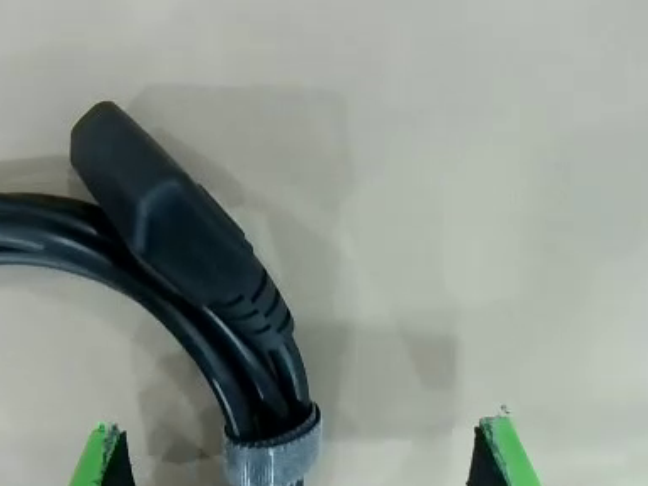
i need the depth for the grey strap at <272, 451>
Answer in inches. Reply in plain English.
The camera sees the grey strap at <272, 451> at a depth of 5.1 inches.
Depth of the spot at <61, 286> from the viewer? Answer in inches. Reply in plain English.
Along the camera's viewing axis, the spot at <61, 286> is 5.4 inches out.
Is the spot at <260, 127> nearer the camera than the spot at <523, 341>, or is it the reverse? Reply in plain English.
Of the spot at <260, 127> and the spot at <523, 341>, the shallower in depth is the spot at <260, 127>.
